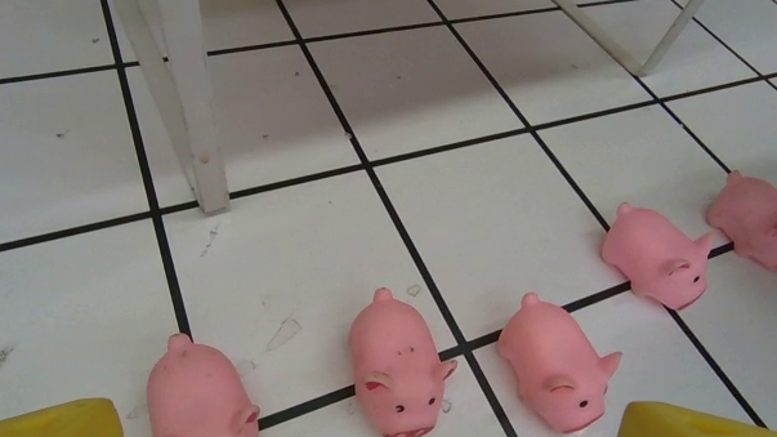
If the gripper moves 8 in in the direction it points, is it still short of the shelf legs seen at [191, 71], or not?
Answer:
No
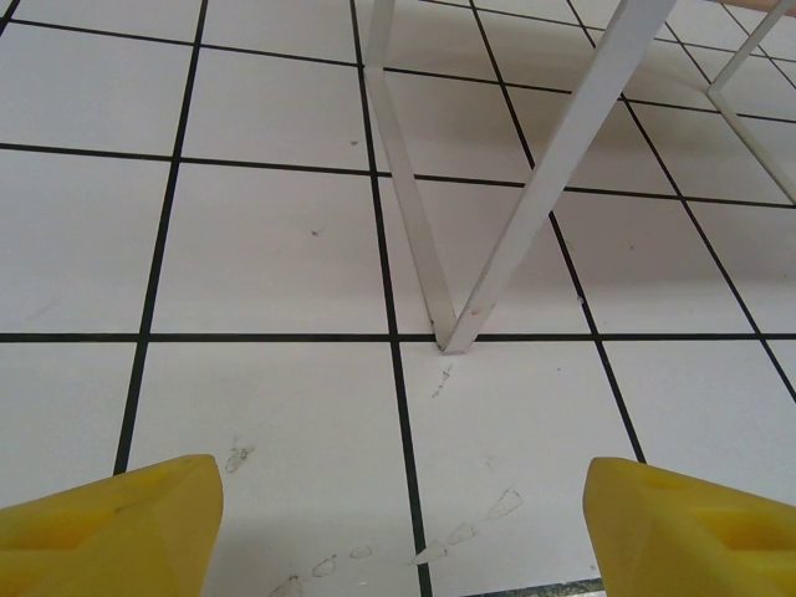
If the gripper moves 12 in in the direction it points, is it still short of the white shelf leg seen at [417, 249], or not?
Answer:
No
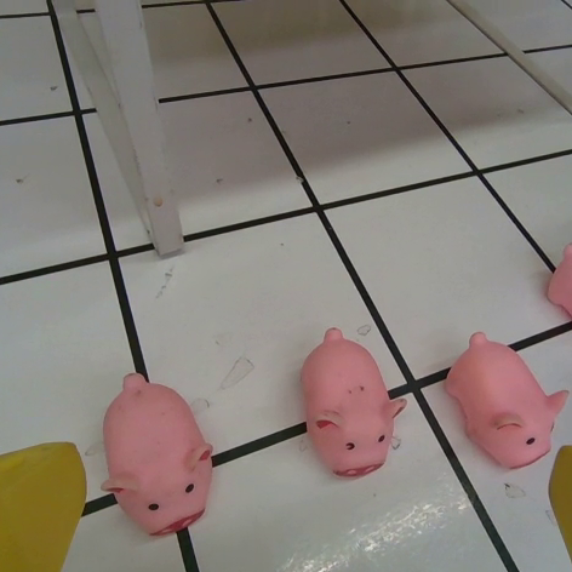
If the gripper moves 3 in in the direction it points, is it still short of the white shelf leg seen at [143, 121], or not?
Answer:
Yes
